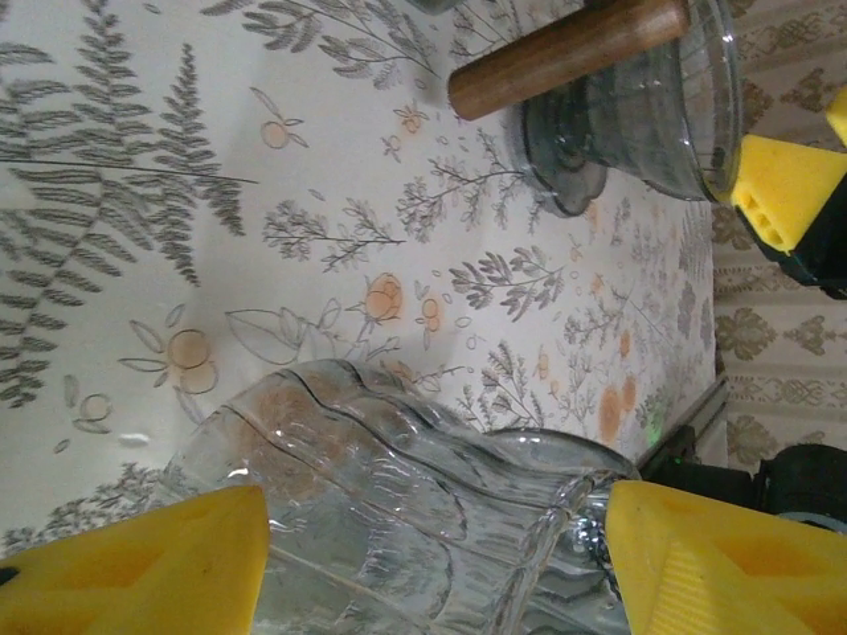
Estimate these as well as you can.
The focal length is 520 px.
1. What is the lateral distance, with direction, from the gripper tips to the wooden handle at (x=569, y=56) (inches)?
1.7 inches right.
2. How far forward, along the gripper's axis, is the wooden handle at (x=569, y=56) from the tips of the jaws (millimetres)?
About 115 millimetres.
